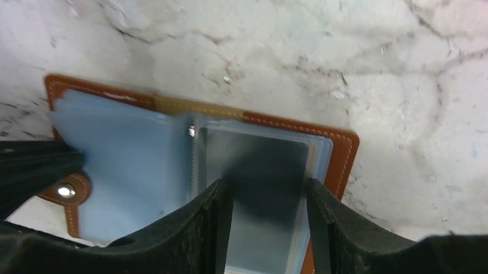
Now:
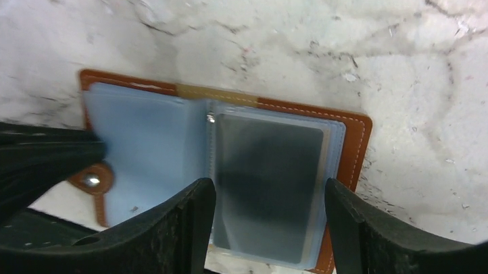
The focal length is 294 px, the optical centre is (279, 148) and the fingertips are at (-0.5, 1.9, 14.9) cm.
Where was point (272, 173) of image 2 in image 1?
[256, 189]
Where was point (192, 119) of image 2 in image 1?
[174, 134]
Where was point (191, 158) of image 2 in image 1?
[173, 172]
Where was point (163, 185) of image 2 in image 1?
[142, 201]
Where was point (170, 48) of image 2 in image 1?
[146, 57]
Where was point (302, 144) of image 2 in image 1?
[288, 159]
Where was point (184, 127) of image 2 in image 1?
[167, 142]
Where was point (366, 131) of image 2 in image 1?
[352, 148]
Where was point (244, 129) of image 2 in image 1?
[228, 143]
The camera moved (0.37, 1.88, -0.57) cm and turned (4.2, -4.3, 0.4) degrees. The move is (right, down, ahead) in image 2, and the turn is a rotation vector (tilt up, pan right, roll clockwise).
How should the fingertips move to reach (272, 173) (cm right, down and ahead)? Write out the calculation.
Same point in image 1: (256, 189)
Lens distortion: small
With the camera's turn undone = (256, 189) rotated by (-4.2, 4.3, -0.4) degrees = (278, 211)
Disparity in y = 211 - 173 = 38 px
Pixels from centre = 211 - 148 = 63 px
Depth = (focal length * move down - pixels from centre * move ahead) / disparity = (294 * 1.88 - 63 * (-0.57)) / 38 = (552.72 - (-35.91)) / 38 = 588.63 / 38 = 15.5 cm
Right of the camera = (x - centre x) * depth / focal length = (272 - 279) * 15.5 / 294 = -0.4 cm
Down from the camera = (y - centre y) * depth / focal length = (173 - 148) * 15.5 / 294 = 1.3 cm
From the fingertips = (right, down, depth) - fingertips = (-0.4, 1.3, 15.5) - (-0.5, 1.9, 14.9) = (0.1, -0.6, 0.6) cm
Between the fingers? maybe
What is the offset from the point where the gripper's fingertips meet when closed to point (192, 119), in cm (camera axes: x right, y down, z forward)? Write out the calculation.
Same point in image 1: (174, 134)
Lens distortion: small
With the camera's turn undone = (174, 134) rotated by (-4.2, 4.3, -0.4) degrees = (198, 156)
Disparity in y = 156 - 119 = 37 px
Pixels from centre = 156 - 148 = 8 px
Depth = (focal length * move down - pixels from centre * move ahead) / disparity = (294 * 1.88 - 8 * (-0.57)) / 37 = (552.72 - (-4.56)) / 37 = 557.28 / 37 = 15.1 cm
Right of the camera = (x - centre x) * depth / focal length = (192 - 279) * 15.1 / 294 = -4.5 cm
Down from the camera = (y - centre y) * depth / focal length = (119 - 148) * 15.1 / 294 = -1.5 cm
From the fingertips = (right, down, depth) - fingertips = (-4.5, -1.5, 15.1) - (-0.5, 1.9, 14.9) = (-4.0, -3.4, 0.2) cm
Between the fingers? no
